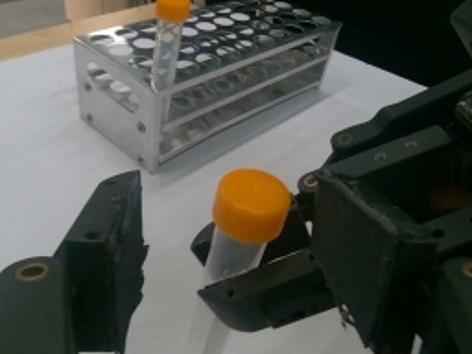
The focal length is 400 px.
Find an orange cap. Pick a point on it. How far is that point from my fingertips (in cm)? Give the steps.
Where the fingertips would meet: at (224, 220), depth ≈ 11.2 cm
Orange cap: at (251, 205), depth ≈ 10.7 cm
Ahead = object depth - fingertip depth = 10.7 - 11.2 = -0.5 cm
Right of the fingertips ≈ 0.7 cm
Down from the fingertips ≈ -0.4 cm
Total distance = √(ahead² + right² + down²) = √((-0.5)² + 0.7² + (-0.4)²) = 0.9 cm
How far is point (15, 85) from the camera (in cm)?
39.0
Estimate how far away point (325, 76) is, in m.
0.471
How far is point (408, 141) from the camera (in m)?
0.137
